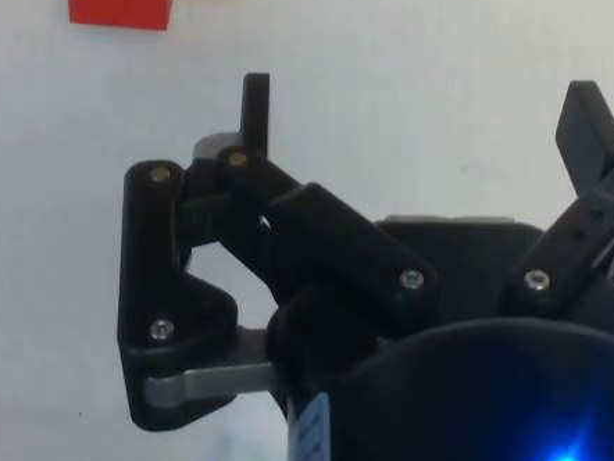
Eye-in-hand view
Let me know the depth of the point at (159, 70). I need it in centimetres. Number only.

51.4

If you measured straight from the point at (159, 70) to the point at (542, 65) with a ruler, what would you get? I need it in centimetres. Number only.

23.6

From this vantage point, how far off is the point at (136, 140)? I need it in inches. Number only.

21.5

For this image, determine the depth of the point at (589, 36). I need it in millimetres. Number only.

508

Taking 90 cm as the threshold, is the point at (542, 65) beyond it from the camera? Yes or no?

no

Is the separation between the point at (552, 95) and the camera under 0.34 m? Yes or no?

no

